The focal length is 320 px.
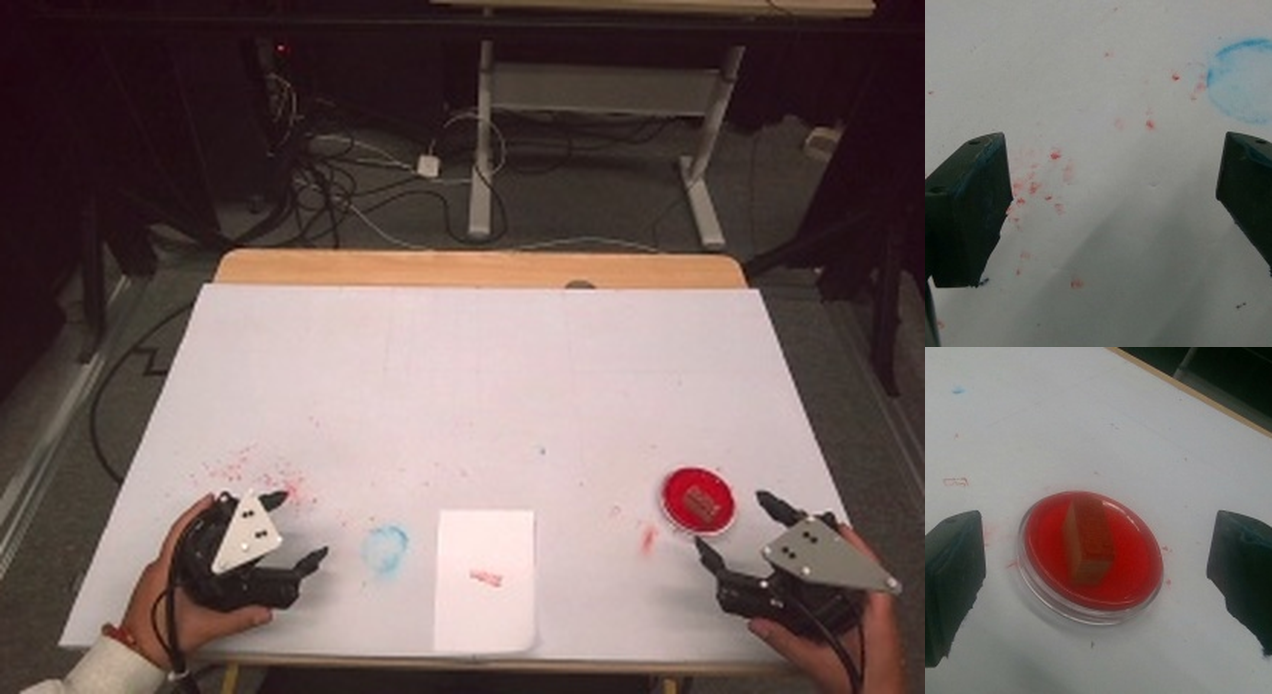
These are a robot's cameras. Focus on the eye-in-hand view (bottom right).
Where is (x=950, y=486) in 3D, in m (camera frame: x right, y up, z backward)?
(-0.086, 0.020, -0.174)

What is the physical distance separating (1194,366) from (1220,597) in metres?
1.542

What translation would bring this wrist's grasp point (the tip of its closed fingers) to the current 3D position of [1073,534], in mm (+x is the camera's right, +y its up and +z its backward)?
(-11, 0, -32)

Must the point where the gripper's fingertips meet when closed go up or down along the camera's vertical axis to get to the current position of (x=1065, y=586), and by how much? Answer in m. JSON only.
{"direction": "down", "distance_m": 0.023}

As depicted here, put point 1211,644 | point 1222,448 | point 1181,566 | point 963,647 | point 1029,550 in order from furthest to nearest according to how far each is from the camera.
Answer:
point 1222,448 > point 1181,566 > point 1211,644 > point 1029,550 > point 963,647

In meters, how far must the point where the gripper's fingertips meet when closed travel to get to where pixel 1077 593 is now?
0.039

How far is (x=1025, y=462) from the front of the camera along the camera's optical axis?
21.3 centimetres

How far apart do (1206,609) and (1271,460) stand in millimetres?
257

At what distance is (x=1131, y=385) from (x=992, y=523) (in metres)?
0.283

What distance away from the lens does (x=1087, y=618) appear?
145 millimetres

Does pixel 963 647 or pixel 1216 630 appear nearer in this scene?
pixel 963 647

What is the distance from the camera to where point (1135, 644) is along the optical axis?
153 millimetres

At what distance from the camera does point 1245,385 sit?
1449 millimetres

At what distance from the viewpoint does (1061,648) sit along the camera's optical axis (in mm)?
138

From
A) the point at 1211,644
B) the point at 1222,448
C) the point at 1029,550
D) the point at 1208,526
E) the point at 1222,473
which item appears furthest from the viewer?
the point at 1222,448

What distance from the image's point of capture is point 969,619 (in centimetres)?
13.0

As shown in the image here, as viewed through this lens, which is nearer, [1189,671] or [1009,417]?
[1189,671]

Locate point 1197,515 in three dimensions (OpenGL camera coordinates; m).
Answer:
(0.075, 0.004, -0.246)

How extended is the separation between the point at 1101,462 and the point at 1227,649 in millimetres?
152

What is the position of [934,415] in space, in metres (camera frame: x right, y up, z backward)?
(-0.115, 0.074, -0.211)

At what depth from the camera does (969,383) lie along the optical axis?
0.254m

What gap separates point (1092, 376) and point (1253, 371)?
1.342 metres

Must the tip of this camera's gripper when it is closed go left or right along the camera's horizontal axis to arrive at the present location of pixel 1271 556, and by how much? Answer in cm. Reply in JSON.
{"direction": "right", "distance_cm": 4.2}

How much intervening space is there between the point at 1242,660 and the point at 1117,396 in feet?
0.897

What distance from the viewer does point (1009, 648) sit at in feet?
0.424

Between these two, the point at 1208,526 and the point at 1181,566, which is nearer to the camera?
the point at 1181,566

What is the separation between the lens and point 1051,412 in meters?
0.270
